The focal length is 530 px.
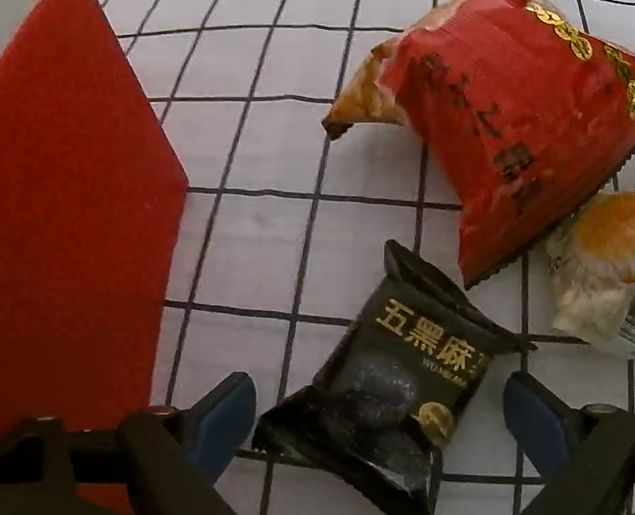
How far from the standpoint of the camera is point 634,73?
14.2 centimetres

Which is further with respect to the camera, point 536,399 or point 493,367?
point 493,367

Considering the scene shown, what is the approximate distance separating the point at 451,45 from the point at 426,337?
0.280 ft

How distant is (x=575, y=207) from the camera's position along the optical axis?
0.154 metres

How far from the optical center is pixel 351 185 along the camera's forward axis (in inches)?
7.71

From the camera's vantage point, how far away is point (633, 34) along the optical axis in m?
0.217

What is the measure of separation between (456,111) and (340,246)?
6.4 cm

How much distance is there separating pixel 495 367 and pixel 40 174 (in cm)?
14.1

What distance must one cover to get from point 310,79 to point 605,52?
0.124m

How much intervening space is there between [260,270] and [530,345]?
3.73 inches

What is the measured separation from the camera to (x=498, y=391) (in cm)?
15.7

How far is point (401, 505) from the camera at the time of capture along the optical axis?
0.129 m

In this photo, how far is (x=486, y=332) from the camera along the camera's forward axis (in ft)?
0.471

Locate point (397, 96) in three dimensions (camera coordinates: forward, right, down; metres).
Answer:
(0.163, 0.025, -0.051)

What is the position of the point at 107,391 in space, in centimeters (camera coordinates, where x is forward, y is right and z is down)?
(14.3, -6.2, 3.9)

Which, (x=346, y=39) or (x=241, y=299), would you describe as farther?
(x=346, y=39)

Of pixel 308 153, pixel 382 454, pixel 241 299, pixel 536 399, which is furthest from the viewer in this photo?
pixel 308 153

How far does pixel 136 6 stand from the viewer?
266mm

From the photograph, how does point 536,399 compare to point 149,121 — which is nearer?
point 536,399

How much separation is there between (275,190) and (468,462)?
0.387 feet

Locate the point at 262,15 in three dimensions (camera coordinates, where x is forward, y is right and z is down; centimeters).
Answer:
(24.6, -3.0, -12.0)

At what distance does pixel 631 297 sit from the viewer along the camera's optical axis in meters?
0.133

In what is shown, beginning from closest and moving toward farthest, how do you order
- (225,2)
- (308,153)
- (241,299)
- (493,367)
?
(493,367), (241,299), (308,153), (225,2)
